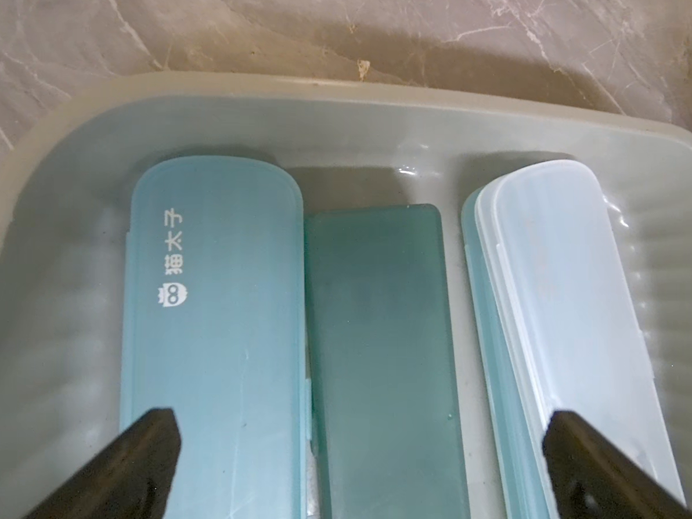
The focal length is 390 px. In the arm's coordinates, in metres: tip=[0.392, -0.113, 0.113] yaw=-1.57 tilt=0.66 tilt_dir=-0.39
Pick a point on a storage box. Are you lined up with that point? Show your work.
Storage box: pixel (337, 93)
Where the gripper would land if lowered vertically: (300, 357)
Offset right in the picture: about 0.007 m
Offset up in the picture: about 0.101 m
Picture right, in the arm's axes = (cos(yaw), sin(yaw)) = (cos(-1.57), sin(-1.57)) = (0.001, -1.000)
Picture up, in the arm's axes = (-sin(yaw), cos(yaw)) = (1.000, 0.001)
Move = offset right * picture right + offset up * picture up = 0.007 * (0.001, -1.000) + 0.101 * (1.000, 0.001) = (0.101, -0.007) m
Goal = tip + move = (0.392, -0.113) + (0.101, -0.007) = (0.493, -0.120) m
Length of the move = sqrt(0.101^2 + (-0.007)^2) = 0.101 m
Lined up (within 0.02 m)? 0.101 >= 0.02, so no
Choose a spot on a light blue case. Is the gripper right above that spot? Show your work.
Light blue case: pixel (216, 325)
Where the gripper would land if lowered vertically: (300, 357)
Offset right in the picture: about -0.036 m
Offset up in the picture: about 0.014 m
Picture right, in the arm's axes = (cos(yaw), sin(yaw)) = (cos(-1.57), sin(-1.57)) = (0.001, -1.000)
Picture up, in the arm's axes = (-sin(yaw), cos(yaw)) = (1.000, 0.001)
Move = offset right * picture right + offset up * picture up = -0.036 * (0.001, -1.000) + 0.014 * (1.000, 0.001) = (0.014, 0.036) m
Goal = tip + move = (0.392, -0.113) + (0.014, 0.036) = (0.406, -0.077) m
Length of the move = sqrt(0.014^2 + 0.036^2) = 0.039 m
Lined up (within 0.02 m)? 0.039 >= 0.02, so no
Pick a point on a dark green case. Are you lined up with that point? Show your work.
Dark green case: pixel (379, 325)
Where the gripper would land if lowered vertically: (300, 357)
Offset right in the picture: about 0.037 m
Offset up in the picture: about 0.011 m
Picture right, in the arm's axes = (cos(yaw), sin(yaw)) = (cos(-1.57), sin(-1.57)) = (0.001, -1.000)
Picture up, in the arm's axes = (-sin(yaw), cos(yaw)) = (1.000, 0.001)
Move = offset right * picture right + offset up * picture up = 0.037 * (0.001, -1.000) + 0.011 * (1.000, 0.001) = (0.011, -0.037) m
Goal = tip + move = (0.392, -0.113) + (0.011, -0.037) = (0.403, -0.150) m
Length of the move = sqrt(0.011^2 + (-0.037)^2) = 0.039 m
Lined up (within 0.02 m)? 0.039 >= 0.02, so no
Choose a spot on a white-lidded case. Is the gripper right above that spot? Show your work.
White-lidded case: pixel (572, 296)
Where the gripper would land if lowered vertically: (300, 357)
Offset right in the picture: about 0.145 m
Offset up in the picture: about 0.022 m
Picture right, in the arm's axes = (cos(yaw), sin(yaw)) = (cos(-1.57), sin(-1.57)) = (0.001, -1.000)
Picture up, in the arm's axes = (-sin(yaw), cos(yaw)) = (1.000, 0.001)
Move = offset right * picture right + offset up * picture up = 0.145 * (0.001, -1.000) + 0.022 * (1.000, 0.001) = (0.022, -0.145) m
Goal = tip + move = (0.392, -0.113) + (0.022, -0.145) = (0.414, -0.258) m
Length of the move = sqrt(0.022^2 + (-0.145)^2) = 0.147 m
Lined up (within 0.02 m)? 0.147 >= 0.02, so no
